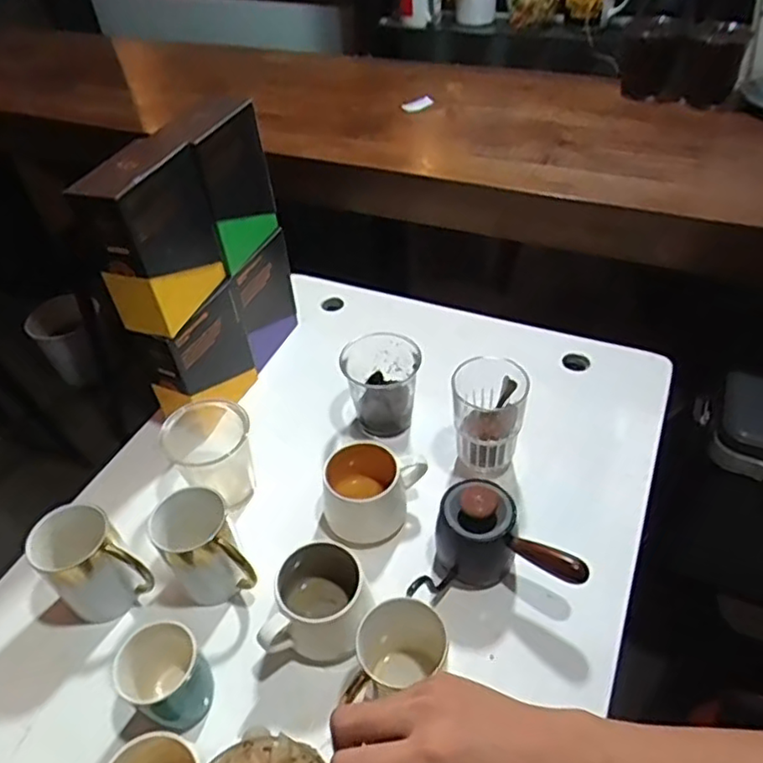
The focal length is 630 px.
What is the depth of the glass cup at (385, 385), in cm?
75.8
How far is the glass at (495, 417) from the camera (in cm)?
68.1
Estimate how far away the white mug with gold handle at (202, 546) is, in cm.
60.2
